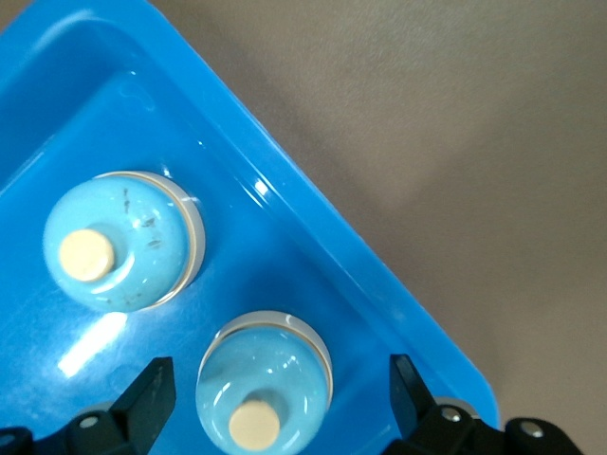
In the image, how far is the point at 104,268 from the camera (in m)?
0.136

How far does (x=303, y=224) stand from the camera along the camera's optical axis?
14.7 cm

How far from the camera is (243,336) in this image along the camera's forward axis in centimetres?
15.7

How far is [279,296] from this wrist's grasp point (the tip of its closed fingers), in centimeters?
3.2

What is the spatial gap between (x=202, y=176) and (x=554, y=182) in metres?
0.169

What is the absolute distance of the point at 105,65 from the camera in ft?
0.525

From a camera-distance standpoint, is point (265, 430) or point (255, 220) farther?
point (255, 220)

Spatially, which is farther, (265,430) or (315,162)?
(315,162)

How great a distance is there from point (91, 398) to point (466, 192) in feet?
0.713

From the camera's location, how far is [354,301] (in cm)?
18.0

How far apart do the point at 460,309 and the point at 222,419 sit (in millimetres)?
122

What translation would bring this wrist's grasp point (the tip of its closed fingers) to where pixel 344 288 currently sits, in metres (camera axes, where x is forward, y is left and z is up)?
(0.015, -0.030, 0.031)

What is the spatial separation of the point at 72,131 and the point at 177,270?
0.087 m

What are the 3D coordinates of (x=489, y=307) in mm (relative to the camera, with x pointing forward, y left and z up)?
(183, -92, -39)

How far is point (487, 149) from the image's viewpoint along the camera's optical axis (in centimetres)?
17.4

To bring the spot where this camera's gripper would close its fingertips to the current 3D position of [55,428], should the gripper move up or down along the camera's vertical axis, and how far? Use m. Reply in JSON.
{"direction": "down", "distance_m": 0.046}

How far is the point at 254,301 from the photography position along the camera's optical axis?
182 millimetres

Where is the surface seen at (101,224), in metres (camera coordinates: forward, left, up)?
(0.137, 0.077, 0.002)

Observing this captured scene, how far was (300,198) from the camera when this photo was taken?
0.145 metres

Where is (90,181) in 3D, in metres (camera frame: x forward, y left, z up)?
(0.146, 0.086, 0.019)

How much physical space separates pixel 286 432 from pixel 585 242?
0.166 metres

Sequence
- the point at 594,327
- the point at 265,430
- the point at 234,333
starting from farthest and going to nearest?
1. the point at 594,327
2. the point at 234,333
3. the point at 265,430

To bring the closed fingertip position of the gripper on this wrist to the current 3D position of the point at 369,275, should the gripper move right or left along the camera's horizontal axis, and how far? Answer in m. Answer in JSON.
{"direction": "right", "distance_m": 0.036}

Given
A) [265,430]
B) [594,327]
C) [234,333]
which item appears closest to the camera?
[265,430]

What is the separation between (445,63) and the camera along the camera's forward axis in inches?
6.66

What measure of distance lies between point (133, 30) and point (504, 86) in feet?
0.530

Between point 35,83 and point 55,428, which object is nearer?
point 35,83
